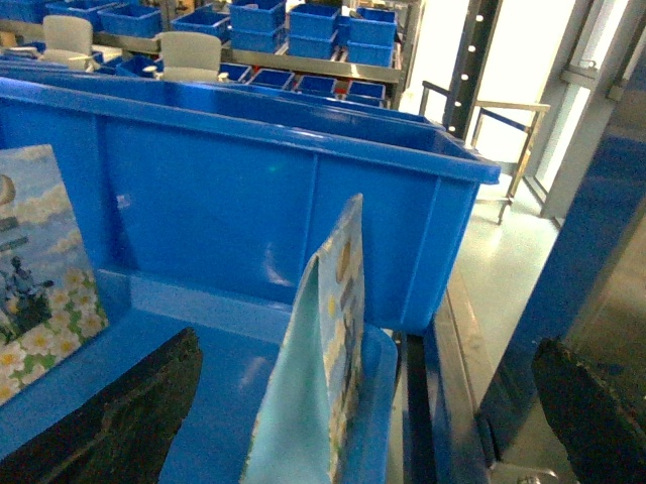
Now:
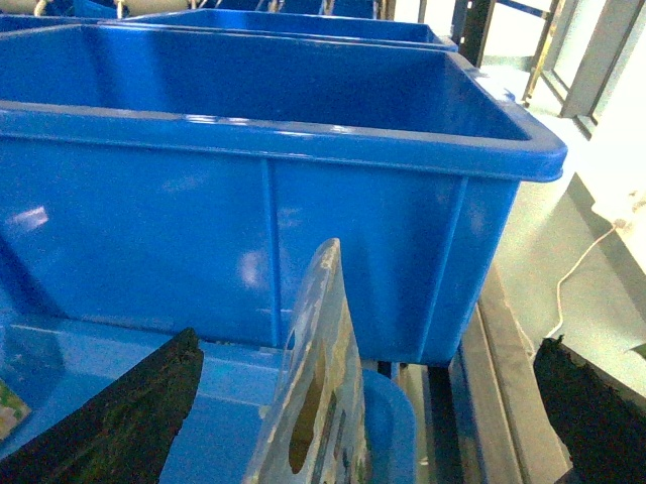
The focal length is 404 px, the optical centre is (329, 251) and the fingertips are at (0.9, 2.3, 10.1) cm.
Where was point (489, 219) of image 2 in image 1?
[454, 209]
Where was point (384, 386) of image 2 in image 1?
[375, 331]
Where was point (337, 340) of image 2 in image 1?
[357, 247]
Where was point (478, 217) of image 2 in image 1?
[448, 207]
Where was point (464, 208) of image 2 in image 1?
[438, 199]
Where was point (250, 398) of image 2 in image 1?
[271, 337]
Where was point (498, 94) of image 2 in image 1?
[467, 147]
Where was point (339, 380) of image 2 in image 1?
[355, 276]
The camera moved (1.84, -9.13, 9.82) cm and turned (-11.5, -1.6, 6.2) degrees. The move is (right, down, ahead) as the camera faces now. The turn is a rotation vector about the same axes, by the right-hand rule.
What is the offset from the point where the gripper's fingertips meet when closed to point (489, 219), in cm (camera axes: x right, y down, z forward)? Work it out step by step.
In image 1: (454, 209)
Lens distortion: small
Without the rotation = (454, 209) rotated by (11.5, 1.6, -6.2) degrees = (462, 109)
Shift in y = 109 − 219 = -110 px
Pixels from centre = 109 − 251 = -142 px
Depth = (focal length × move down − pixels from centre × move ahead) ÷ shift = (404 × (-9.13) − (-142) × 9.82) ÷ (-110) = (-3688.52 − (-1394.44)) ÷ (-110) = -2294.08 ÷ (-110) = 20.9 cm
Right of the camera = (x − centre x) × depth ÷ focal length = (489 − 329) × 20.9 ÷ 404 = 8.3 cm
Down from the camera = (y − centre y) × depth ÷ focal length = (219 − 251) × 20.9 ÷ 404 = -1.7 cm
Offset = (right, down, depth) − fingertips = (8.3, -1.7, 20.9) − (0.9, 2.3, 10.1) = (7.4, -4.0, 10.8) cm
If I closed now, would that point be between the fingertips? no
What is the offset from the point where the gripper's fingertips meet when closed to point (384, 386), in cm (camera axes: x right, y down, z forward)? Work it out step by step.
In image 1: (375, 331)
Lens distortion: small
Without the rotation = (375, 331) rotated by (11.5, 1.6, -6.2) degrees = (389, 243)
Shift in y = 243 − 386 = -143 px
Pixels from centre = 243 − 251 = -8 px
Depth = (focal length × move down − pixels from centre × move ahead) ÷ shift = (404 × (-9.13) − (-8) × 9.82) ÷ (-143) = (-3688.52 − (-78.56)) ÷ (-143) = -3609.96 ÷ (-143) = 25.2 cm
Right of the camera = (x − centre x) × depth ÷ focal length = (384 − 329) × 25.2 ÷ 404 = 3.4 cm
Down from the camera = (y − centre y) × depth ÷ focal length = (386 − 251) × 25.2 ÷ 404 = 8.4 cm
Offset = (right, down, depth) − fingertips = (3.4, 8.4, 25.2) − (0.9, 2.3, 10.1) = (2.5, 6.1, 15.1) cm
If I closed now, would that point be between the fingertips? no
